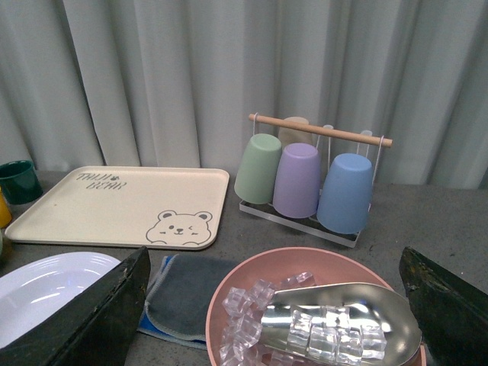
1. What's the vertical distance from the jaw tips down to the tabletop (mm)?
279
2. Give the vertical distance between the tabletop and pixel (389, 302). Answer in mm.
108
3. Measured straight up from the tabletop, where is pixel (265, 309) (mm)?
74
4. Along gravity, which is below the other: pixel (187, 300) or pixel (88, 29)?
pixel (187, 300)
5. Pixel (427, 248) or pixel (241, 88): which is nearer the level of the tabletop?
pixel (427, 248)
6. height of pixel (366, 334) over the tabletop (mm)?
86
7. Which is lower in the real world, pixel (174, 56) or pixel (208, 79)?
pixel (208, 79)
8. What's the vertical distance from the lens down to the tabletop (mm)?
352
